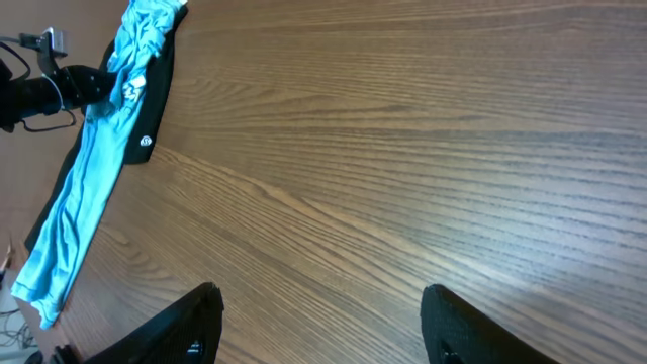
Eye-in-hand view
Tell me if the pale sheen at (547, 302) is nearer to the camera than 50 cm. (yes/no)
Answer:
yes
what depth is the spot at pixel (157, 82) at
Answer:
around 58.8 cm
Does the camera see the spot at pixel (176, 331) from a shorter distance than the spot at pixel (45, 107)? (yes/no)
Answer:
yes
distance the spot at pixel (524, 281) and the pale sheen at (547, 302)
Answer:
around 1.8 cm
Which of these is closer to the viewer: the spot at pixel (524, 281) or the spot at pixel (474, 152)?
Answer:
the spot at pixel (524, 281)
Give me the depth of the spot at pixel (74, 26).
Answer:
around 76.5 cm
